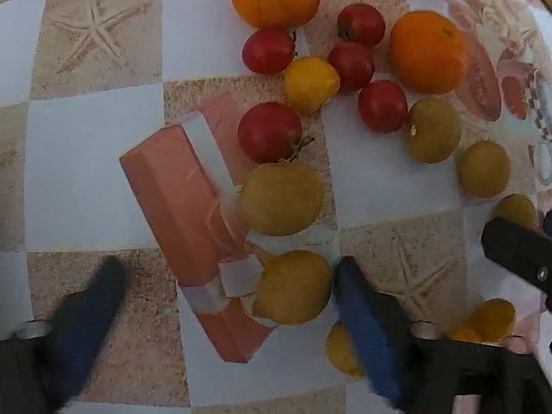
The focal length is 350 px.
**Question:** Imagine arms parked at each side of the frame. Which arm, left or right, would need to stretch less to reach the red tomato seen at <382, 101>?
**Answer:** right

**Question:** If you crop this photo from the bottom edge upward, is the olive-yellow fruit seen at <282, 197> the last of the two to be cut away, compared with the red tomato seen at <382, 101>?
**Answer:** no

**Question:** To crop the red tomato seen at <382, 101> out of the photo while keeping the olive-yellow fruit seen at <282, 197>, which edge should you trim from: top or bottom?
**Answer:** top

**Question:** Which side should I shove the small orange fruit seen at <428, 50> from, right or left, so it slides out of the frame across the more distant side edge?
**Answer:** right

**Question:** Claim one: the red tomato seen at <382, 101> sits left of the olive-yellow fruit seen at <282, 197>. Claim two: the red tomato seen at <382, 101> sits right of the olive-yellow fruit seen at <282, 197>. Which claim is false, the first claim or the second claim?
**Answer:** the first claim

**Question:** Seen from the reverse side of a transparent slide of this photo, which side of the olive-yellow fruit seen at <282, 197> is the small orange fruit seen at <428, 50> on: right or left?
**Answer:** left

